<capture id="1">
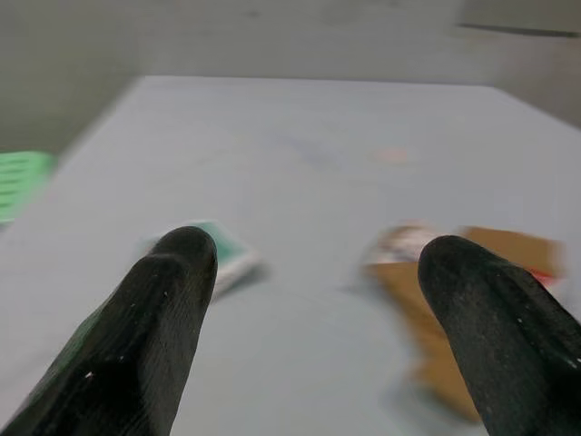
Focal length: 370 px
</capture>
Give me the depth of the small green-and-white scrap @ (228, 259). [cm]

28.1

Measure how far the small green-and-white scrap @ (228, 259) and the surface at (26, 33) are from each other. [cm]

86.2

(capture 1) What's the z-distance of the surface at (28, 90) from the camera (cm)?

83.7

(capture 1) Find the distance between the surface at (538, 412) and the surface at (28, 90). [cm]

105.6

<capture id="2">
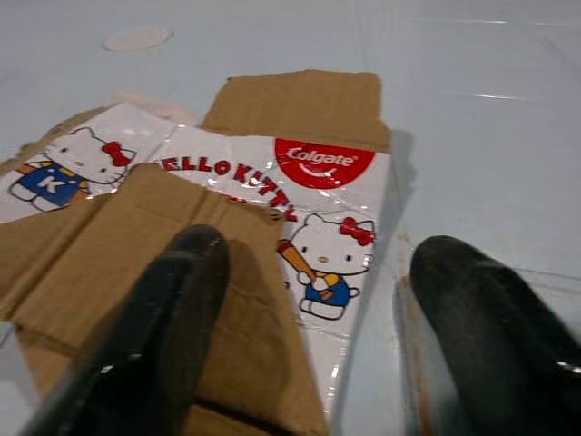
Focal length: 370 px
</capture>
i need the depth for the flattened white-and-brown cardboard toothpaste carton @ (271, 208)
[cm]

12.1

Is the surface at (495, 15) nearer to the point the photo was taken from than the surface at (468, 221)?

No.

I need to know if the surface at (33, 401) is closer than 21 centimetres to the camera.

Yes.

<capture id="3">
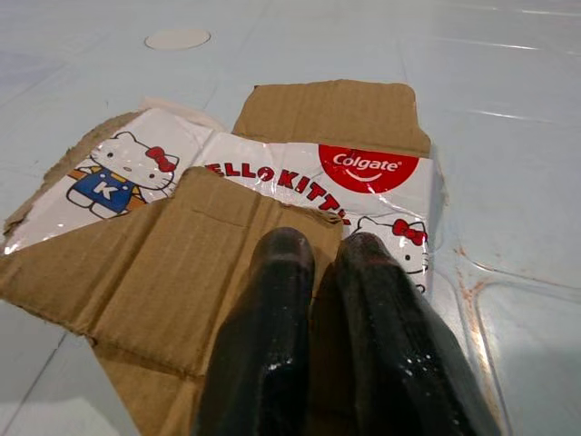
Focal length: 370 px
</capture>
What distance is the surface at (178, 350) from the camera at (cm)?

8.9

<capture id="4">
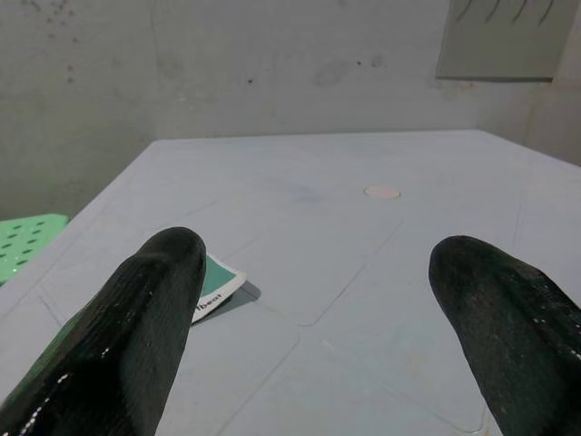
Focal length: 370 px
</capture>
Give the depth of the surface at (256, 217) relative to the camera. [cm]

43.0

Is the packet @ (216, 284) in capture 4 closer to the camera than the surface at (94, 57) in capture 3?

No.

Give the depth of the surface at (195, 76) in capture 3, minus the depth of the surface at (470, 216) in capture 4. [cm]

-21.7

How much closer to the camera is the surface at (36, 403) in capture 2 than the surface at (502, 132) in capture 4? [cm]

81.3

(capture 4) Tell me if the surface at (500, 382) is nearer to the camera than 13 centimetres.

Yes.

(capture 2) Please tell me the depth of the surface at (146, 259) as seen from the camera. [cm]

10.4

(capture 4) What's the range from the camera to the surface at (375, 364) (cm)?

22.7

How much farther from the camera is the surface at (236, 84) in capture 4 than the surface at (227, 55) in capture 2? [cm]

59.8

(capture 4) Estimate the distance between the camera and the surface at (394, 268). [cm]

32.5

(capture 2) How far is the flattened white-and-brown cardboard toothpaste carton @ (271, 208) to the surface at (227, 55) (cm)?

14.4

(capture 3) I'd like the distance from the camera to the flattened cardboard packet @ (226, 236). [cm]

11.2

